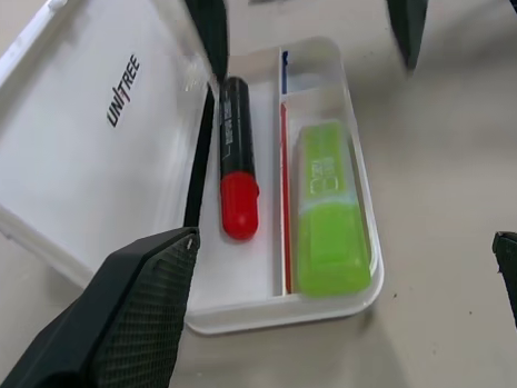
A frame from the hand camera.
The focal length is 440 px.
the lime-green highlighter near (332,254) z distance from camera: 6.5 in
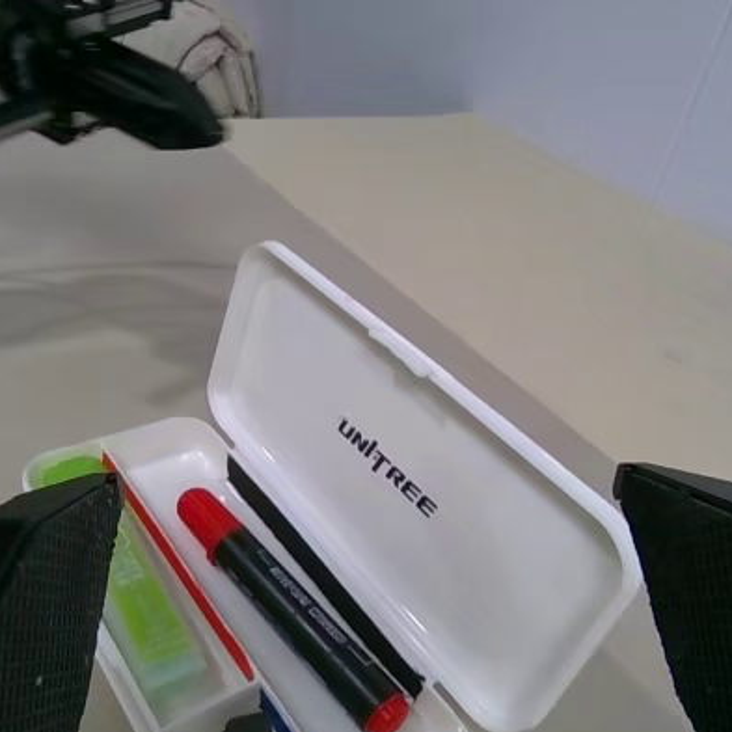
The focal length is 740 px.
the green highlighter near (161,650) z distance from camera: 10.0 in
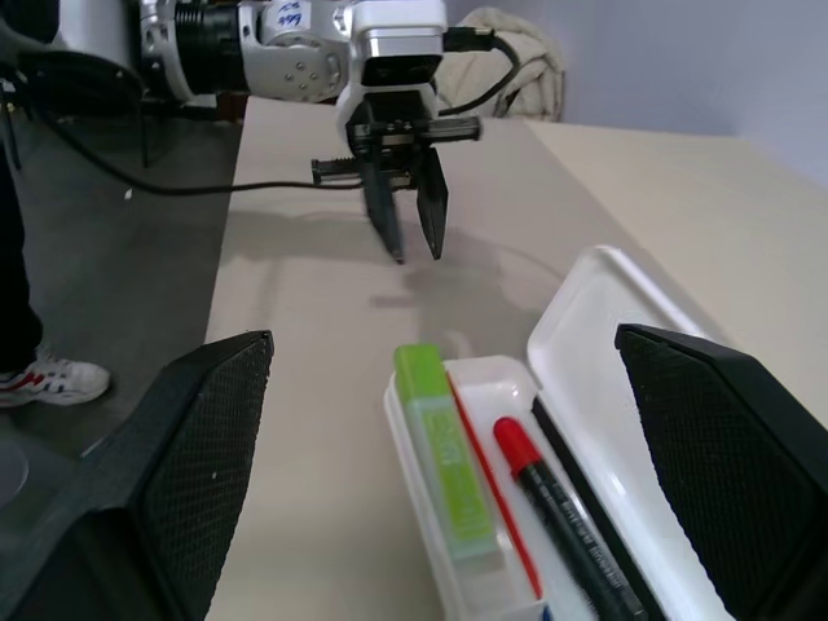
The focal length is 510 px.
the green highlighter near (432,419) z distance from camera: 10.9 in
